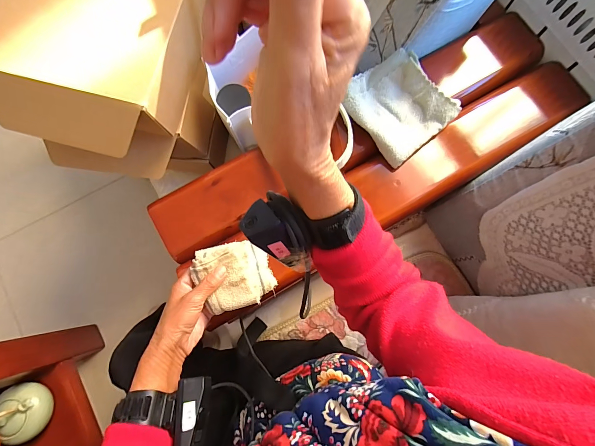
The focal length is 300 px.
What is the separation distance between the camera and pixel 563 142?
1.244ft

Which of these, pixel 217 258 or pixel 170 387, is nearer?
pixel 170 387

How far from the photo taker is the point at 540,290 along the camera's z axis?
1.467 feet

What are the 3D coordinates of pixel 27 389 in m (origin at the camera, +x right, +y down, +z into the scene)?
(-0.662, 0.407, 0.732)

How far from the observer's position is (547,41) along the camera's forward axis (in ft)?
1.72

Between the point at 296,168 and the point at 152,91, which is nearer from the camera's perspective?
the point at 296,168

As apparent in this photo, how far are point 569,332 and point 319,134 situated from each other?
40.5cm

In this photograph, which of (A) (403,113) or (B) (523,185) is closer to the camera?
(B) (523,185)

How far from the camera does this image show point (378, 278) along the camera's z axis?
0.27m

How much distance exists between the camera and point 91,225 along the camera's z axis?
1133 millimetres

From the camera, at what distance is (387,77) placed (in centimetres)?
48.1

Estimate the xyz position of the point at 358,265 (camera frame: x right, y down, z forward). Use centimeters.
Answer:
(5.2, 3.6, 25.3)

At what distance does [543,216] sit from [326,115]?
0.42m

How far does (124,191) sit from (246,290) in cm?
100.9

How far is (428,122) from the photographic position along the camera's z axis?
0.48 meters

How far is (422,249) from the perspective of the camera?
62.3cm

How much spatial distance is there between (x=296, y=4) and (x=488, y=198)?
18.14 inches

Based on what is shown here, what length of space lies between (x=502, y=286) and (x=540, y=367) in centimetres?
38.8

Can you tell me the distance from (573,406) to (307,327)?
47.9 centimetres

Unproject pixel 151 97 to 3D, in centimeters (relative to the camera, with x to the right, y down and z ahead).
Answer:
(-20.1, -17.2, 41.3)

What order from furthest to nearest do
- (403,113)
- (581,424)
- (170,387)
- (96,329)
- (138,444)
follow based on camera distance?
(96,329) → (403,113) → (170,387) → (138,444) → (581,424)

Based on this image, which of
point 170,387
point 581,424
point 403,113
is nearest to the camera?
point 581,424

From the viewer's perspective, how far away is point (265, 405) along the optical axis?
39.5cm
